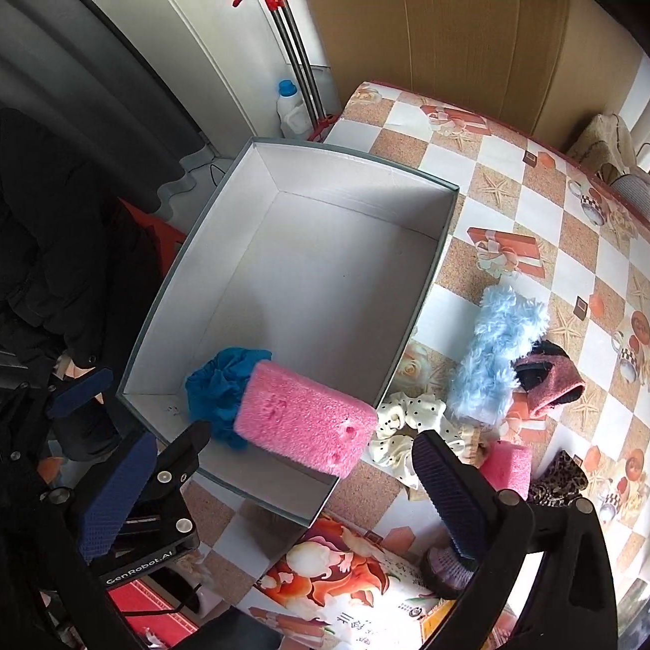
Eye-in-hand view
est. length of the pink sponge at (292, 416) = 7.5 centimeters
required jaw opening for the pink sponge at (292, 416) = 4.6 centimeters
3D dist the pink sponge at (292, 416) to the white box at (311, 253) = 20.4 centimeters
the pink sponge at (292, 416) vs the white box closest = the pink sponge
